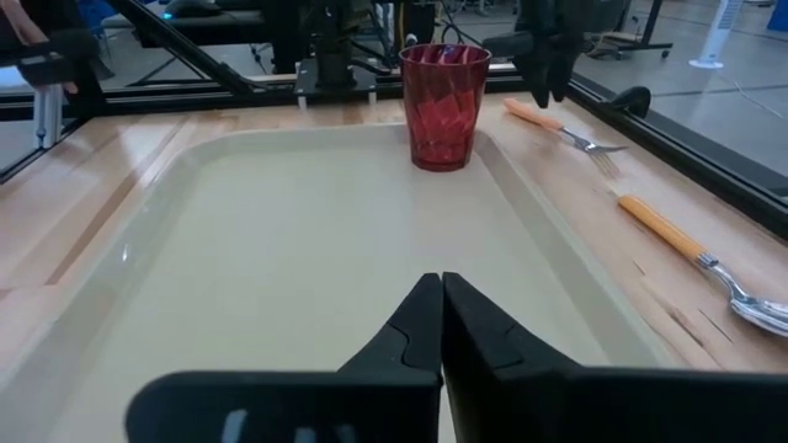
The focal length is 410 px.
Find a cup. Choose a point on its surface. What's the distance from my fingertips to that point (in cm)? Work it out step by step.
Where the fingertips would meet: pixel (434, 293), depth ≈ 10.9 cm
Cup: pixel (445, 68), depth ≈ 37.4 cm
Forward = object depth − fingertip depth = 37.4 − 10.9 = 26.5 cm
Right of the fingertips ≈ 3.5 cm
Down from the fingertips ≈ -16.4 cm
Total distance = √(forward² + right² + down²) = √(26.5² + 3.5² + (-16.4)²) = 31.4 cm
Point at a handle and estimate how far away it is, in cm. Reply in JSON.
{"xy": [687, 246], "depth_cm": 31.2}
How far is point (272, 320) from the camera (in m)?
0.280
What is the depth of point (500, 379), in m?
0.058
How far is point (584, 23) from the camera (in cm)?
42.5
